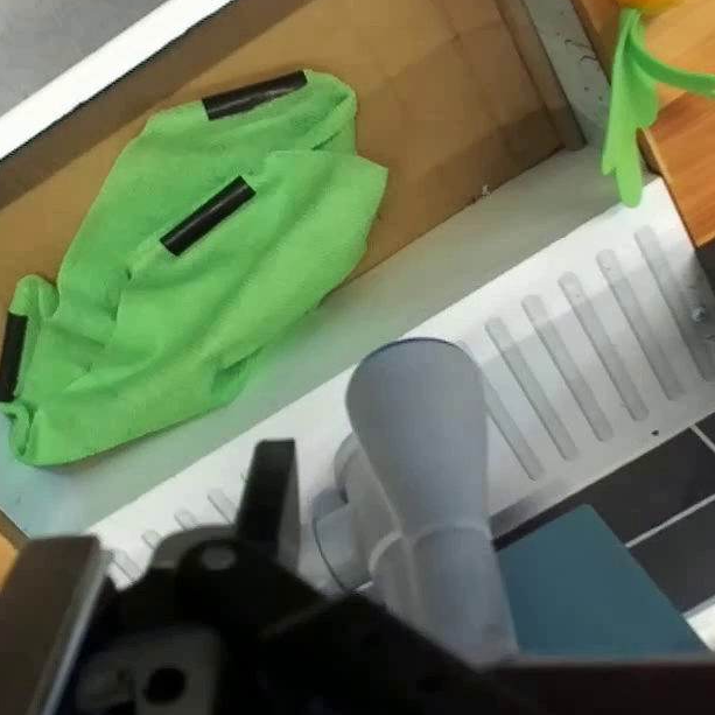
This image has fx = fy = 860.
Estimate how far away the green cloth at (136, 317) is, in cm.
42.3
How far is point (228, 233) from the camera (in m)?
0.40
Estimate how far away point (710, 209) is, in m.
0.36
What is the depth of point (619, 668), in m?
0.09
